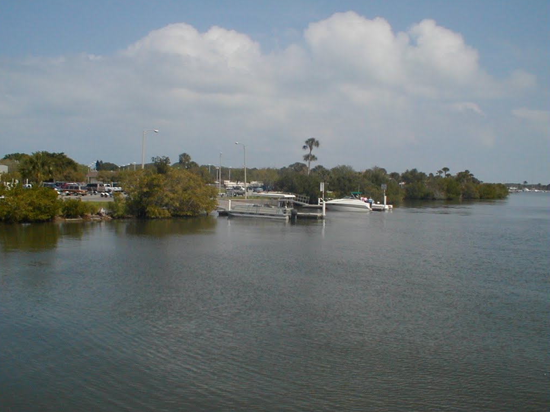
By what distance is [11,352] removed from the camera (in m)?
12.4

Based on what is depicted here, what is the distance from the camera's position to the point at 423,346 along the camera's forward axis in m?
13.5

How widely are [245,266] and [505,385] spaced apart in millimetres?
14807

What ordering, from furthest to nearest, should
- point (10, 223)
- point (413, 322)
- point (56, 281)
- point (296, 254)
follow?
point (10, 223) → point (296, 254) → point (56, 281) → point (413, 322)

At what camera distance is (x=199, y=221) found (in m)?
50.4

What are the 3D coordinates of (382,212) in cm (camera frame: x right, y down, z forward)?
(1516, 97, 7439)

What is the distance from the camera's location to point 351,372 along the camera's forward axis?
38.6 ft

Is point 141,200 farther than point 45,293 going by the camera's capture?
Yes

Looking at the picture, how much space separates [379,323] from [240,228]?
100 feet

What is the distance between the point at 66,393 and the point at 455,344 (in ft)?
31.1

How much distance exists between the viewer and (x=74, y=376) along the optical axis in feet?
36.9

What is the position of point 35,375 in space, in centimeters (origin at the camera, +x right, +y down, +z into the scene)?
(-512, 362, 1128)

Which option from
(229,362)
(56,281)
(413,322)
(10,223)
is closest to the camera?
(229,362)

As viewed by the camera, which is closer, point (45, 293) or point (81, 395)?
point (81, 395)

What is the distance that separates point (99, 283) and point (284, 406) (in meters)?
11.7

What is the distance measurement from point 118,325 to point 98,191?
6868 cm

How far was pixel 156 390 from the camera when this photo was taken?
10.7 metres

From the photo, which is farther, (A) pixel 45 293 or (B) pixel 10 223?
(B) pixel 10 223

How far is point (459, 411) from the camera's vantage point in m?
10.2

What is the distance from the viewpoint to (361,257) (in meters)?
28.8

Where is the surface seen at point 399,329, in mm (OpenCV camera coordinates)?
(3530, 3485, 14894)

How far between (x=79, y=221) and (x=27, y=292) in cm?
2810

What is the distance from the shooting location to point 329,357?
12587mm
